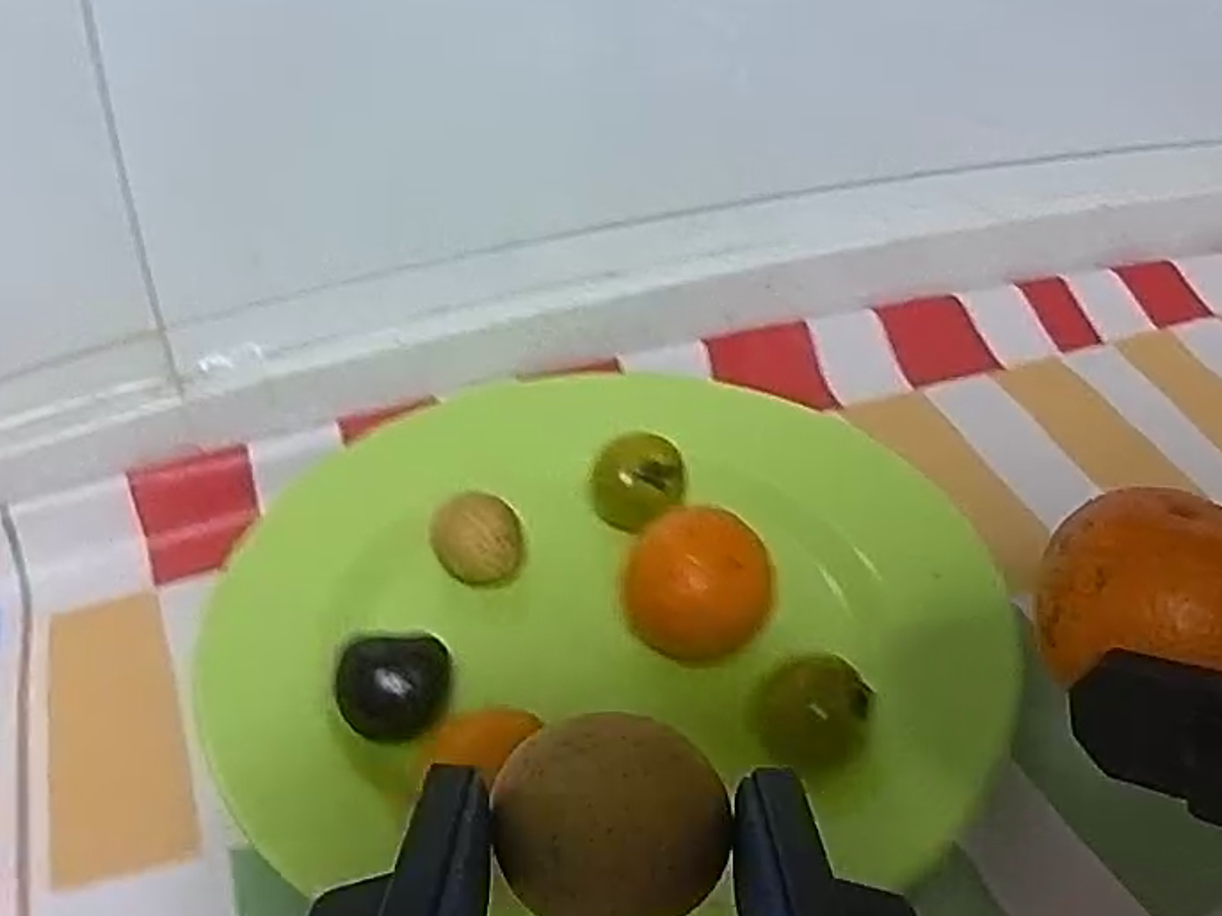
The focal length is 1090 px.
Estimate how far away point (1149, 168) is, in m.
0.451
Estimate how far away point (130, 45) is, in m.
0.274
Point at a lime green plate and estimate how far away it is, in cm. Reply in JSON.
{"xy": [884, 570], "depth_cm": 30.6}
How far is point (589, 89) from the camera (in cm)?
34.0
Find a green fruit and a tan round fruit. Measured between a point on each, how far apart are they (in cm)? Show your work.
Green fruit: pixel (815, 707), depth ≈ 25.1 cm
Tan round fruit: pixel (607, 810), depth ≈ 11.3 cm
Gap in the image plane ≈ 5.0 cm
Depth gap = 25.1 - 11.3 = 13.8 cm
Distance = sqrt(gap in the image plane^2 + depth gap^2) = sqrt(5.0^2 + 13.8^2) = 14.7 cm
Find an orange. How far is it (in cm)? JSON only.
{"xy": [1151, 570], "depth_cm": 14.4}
